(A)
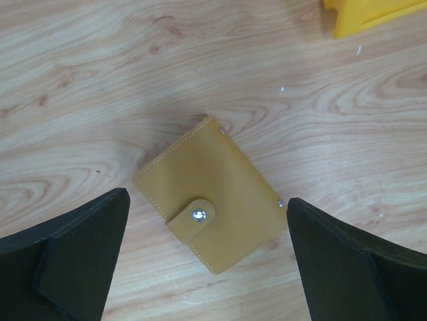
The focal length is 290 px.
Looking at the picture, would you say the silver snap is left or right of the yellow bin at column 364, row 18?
Left.
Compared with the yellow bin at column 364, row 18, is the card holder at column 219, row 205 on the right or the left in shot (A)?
Left.
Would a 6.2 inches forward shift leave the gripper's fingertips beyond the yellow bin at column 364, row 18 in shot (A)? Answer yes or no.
Yes.
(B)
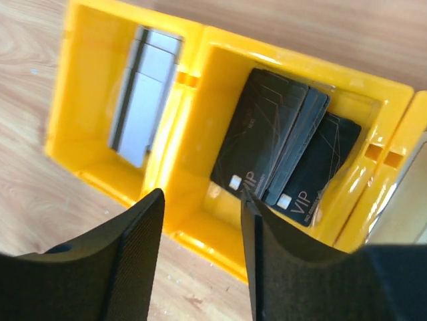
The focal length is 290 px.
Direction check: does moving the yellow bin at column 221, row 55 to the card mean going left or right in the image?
Right.
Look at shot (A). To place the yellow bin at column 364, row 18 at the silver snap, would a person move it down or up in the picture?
Down.
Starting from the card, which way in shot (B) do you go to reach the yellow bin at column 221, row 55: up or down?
Up.
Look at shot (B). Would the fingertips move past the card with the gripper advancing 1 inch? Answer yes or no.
No.
